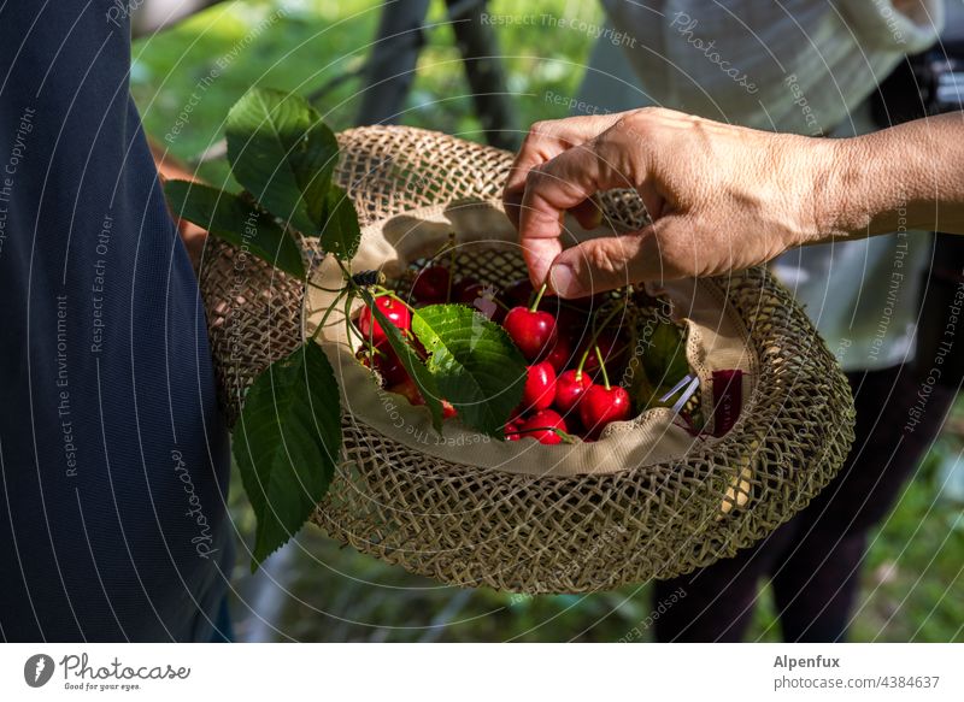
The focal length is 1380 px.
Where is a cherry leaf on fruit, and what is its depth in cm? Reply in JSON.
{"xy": [288, 443], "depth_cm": 59.6}
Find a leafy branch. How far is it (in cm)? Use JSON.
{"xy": [306, 373], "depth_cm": 60.7}
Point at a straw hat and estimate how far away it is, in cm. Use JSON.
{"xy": [534, 483], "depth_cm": 59.4}
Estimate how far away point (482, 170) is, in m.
0.734
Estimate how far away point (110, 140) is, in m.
0.563
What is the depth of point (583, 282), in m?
0.665
